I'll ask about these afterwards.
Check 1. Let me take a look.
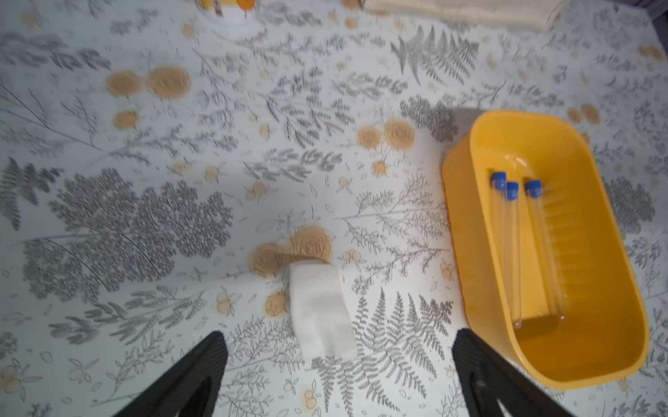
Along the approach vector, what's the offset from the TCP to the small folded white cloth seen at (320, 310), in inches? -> Looks like 3.7in.
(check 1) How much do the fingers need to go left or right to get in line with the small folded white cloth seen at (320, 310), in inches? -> It comes to 0.6in to the left.
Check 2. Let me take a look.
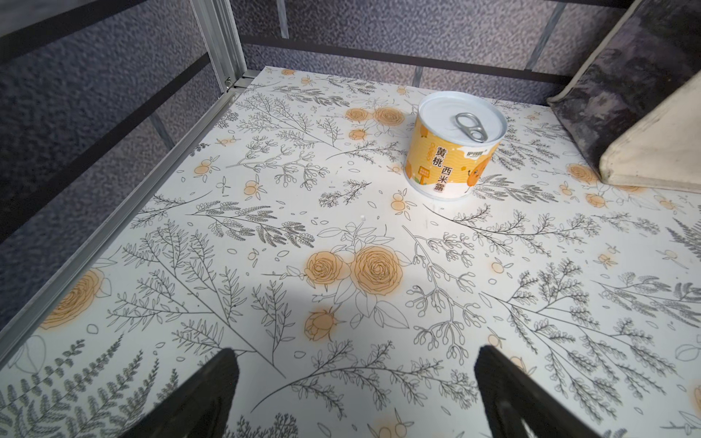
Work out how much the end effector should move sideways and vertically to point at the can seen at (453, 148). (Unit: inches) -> That's 3.1in to the right and 1.8in up.
